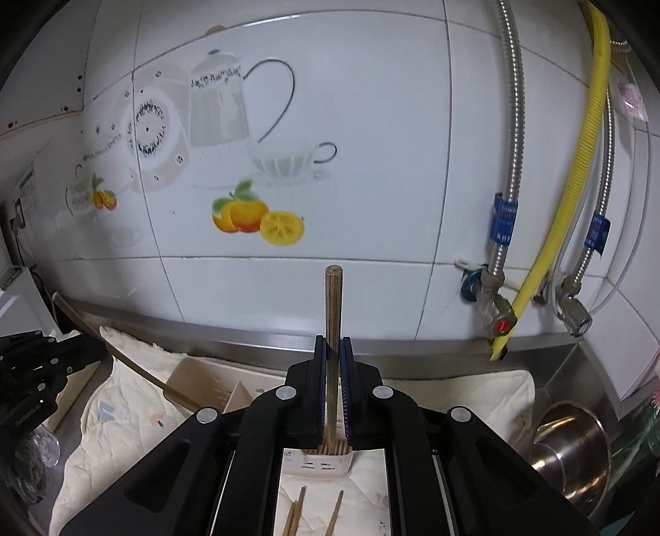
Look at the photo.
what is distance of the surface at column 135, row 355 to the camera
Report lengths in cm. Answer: 32.6 centimetres.
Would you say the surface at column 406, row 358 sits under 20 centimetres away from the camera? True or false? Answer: False.
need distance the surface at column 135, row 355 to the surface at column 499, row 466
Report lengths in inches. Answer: 18.9 inches.
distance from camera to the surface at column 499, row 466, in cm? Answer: 4.4 centimetres.
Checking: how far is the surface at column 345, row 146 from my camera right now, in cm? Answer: 19.6 centimetres.
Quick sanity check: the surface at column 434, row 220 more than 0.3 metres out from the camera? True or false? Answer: False.
